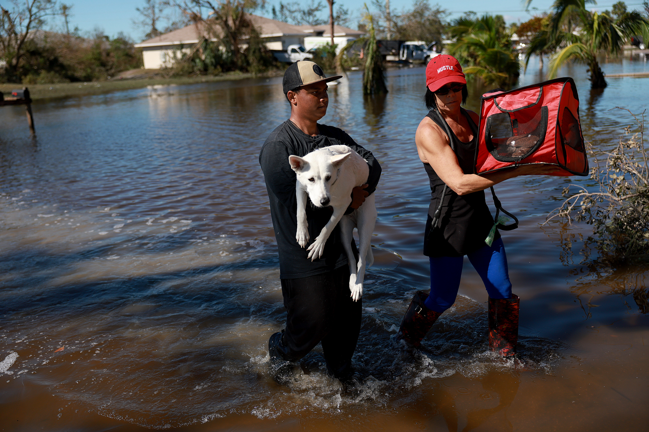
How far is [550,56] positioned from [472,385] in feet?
63.8

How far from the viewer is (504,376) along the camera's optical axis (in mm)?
3766

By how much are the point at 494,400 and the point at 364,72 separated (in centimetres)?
2311

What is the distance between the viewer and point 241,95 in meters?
29.9

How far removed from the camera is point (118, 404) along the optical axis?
3.75m

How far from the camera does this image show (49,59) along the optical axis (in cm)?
4947

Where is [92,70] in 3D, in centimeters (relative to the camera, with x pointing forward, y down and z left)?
(5594, -1668, 2659)

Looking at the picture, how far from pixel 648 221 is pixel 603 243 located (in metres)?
0.53

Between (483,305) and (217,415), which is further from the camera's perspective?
(483,305)

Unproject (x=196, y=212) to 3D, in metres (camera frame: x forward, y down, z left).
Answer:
(8.73, -0.06, 2.28)

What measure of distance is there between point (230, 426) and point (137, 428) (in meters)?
0.67

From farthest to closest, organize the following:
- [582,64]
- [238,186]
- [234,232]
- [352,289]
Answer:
[582,64], [238,186], [234,232], [352,289]

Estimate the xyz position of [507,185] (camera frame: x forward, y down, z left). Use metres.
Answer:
(8.73, -0.55, -3.28)

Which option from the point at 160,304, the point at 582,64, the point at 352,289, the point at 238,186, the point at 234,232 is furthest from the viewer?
the point at 582,64

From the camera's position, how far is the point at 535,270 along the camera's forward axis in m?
5.43

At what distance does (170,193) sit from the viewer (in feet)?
33.0

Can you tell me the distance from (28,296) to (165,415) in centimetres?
315

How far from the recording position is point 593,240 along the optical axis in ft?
18.7

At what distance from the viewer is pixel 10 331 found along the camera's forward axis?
4.90 meters

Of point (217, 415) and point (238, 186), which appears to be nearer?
point (217, 415)

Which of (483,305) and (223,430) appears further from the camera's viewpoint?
(483,305)

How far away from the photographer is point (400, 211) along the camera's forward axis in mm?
7918

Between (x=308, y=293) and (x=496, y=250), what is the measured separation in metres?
1.45
